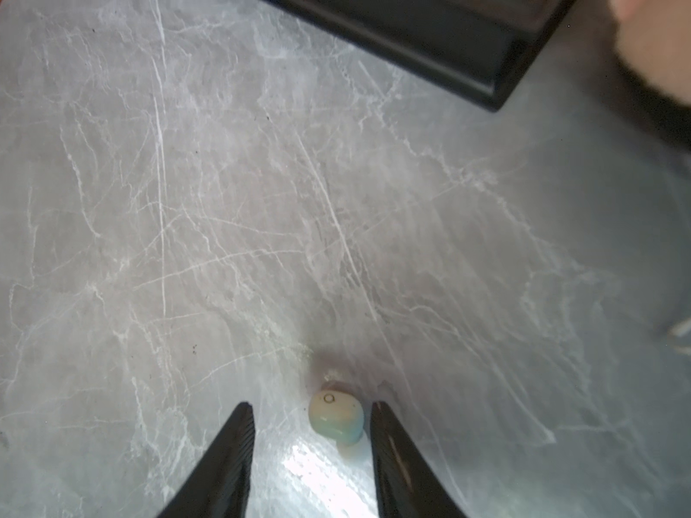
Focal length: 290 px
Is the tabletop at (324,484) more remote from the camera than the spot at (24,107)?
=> no
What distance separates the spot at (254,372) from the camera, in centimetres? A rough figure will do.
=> 13 centimetres
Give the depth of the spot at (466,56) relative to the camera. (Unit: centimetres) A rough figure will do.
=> 11 centimetres
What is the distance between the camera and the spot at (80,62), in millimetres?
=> 172 millimetres
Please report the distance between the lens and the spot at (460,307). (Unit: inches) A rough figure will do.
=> 5 inches
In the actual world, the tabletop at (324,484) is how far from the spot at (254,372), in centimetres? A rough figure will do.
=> 5 centimetres
